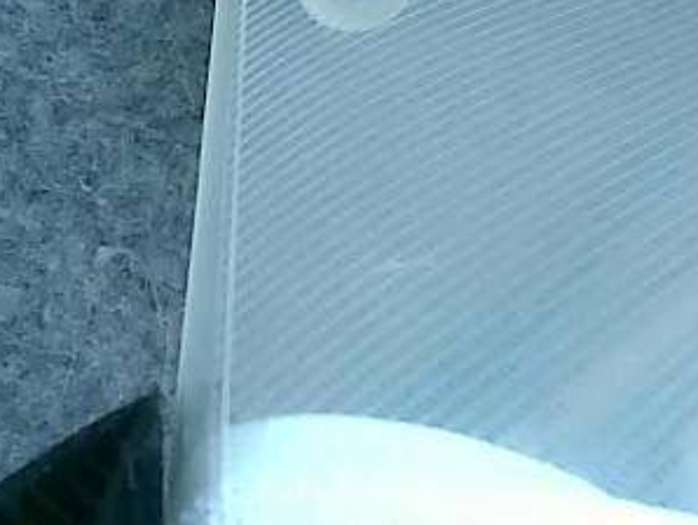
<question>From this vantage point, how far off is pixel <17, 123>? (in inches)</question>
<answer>9.7 inches.</answer>
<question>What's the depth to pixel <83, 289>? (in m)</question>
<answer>0.255 metres.</answer>
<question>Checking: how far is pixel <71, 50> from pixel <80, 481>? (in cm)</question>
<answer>15.8 centimetres.</answer>
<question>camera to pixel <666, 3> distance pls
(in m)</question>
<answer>0.236 metres.</answer>
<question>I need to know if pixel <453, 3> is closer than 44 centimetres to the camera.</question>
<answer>Yes.</answer>
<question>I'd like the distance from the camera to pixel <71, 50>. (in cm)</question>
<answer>24.7 centimetres.</answer>
